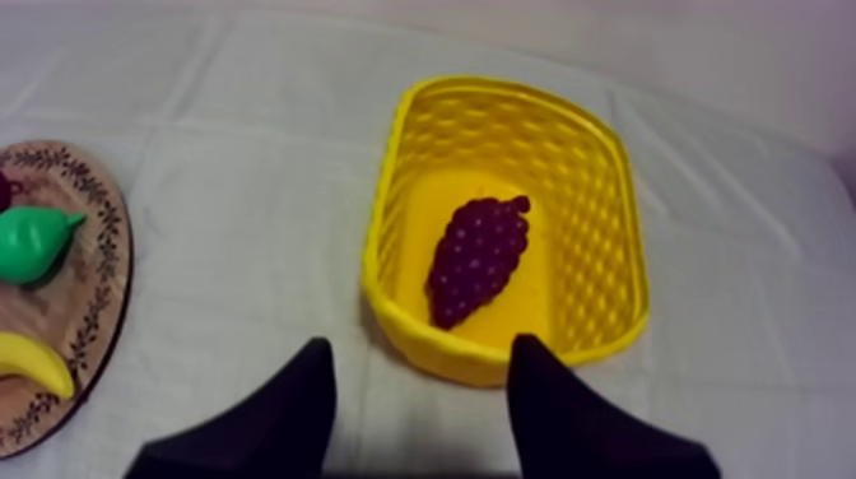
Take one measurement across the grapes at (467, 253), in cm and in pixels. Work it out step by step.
Real size ≈ 5.6 cm
Opposite edges: (440, 240), (509, 275)
Size in pixels = √((509 - 440)² + (275 - 240)²) = 77 px
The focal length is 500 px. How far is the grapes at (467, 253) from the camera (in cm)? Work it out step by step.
Depth = focal length × real size / size in pixels = 500 × 5.6 / 77 = 36.4 cm
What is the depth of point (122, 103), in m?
0.416
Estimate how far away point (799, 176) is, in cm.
55.6
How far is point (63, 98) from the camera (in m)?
0.407
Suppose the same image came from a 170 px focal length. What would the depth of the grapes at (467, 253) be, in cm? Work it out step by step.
Depth = focal length × real size / size in pixels = 170 × 5.6 / 77 = 12.4 cm
